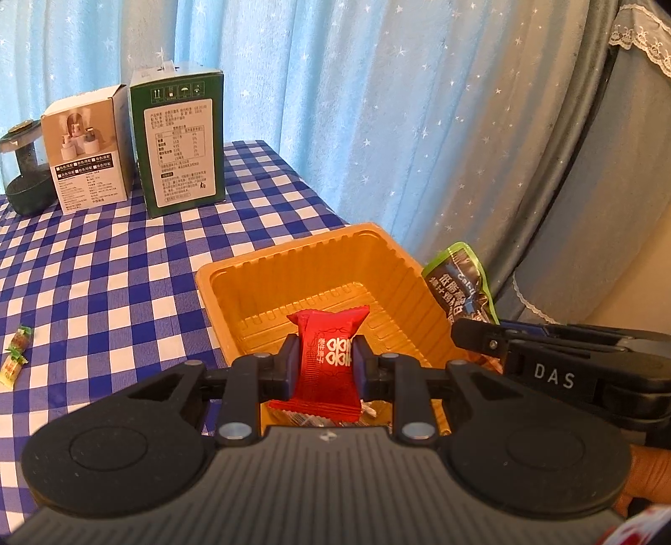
Tell me which of the white box @ (85, 151) and the orange tray @ (250, 269) is more distant from the lens.
the white box

The green box @ (179, 142) is how far from the camera?
14.6 in

the table @ (104, 269) or the surface at (492, 217) nearer to camera
the table @ (104, 269)

If I'm looking through this camera, how far away is the red snack packet @ (329, 355)?
5.5 in

